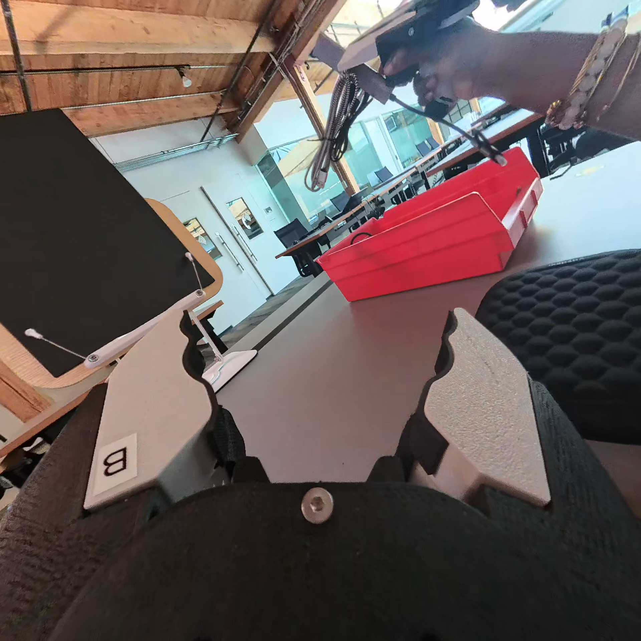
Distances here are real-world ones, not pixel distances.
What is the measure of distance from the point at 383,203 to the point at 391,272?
132.92 inches

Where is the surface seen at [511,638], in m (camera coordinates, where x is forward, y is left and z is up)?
(0.036, -0.026, -0.043)

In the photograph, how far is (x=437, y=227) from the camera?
0.32 m

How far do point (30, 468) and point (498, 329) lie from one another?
2.26 m

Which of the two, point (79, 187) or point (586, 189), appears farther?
point (79, 187)

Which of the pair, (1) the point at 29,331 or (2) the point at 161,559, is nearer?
(2) the point at 161,559

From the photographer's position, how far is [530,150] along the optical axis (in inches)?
73.74

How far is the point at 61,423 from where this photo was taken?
1308mm

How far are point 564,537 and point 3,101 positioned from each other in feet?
15.96

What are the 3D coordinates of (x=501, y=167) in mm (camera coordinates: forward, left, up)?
(416, -280, 237)

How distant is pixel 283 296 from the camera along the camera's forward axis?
4.91 m

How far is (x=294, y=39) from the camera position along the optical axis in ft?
12.33

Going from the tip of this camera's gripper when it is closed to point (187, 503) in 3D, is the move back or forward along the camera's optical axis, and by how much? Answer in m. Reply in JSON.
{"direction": "back", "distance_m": 0.094}

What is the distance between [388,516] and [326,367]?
30.4cm

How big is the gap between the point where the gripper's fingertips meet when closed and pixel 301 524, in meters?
0.11

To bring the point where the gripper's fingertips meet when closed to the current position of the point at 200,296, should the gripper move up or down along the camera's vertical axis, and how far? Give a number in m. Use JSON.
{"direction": "up", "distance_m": 0.035}

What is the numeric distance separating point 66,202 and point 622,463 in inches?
28.59

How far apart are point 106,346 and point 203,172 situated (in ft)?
18.28

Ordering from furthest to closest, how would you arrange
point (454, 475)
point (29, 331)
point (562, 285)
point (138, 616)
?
point (29, 331), point (562, 285), point (454, 475), point (138, 616)

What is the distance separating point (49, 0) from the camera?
226.4cm

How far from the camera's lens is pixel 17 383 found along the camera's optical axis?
1.90 m

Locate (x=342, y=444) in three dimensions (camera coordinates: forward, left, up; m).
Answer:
(0.223, -0.018, -0.103)

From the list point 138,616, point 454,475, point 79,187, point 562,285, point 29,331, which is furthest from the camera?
point 79,187

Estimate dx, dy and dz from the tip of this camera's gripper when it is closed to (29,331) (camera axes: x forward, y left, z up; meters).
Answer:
(0.245, 0.420, -0.025)

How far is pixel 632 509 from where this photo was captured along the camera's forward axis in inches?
4.34

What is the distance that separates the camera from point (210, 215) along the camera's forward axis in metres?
4.93

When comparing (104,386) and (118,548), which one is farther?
(104,386)
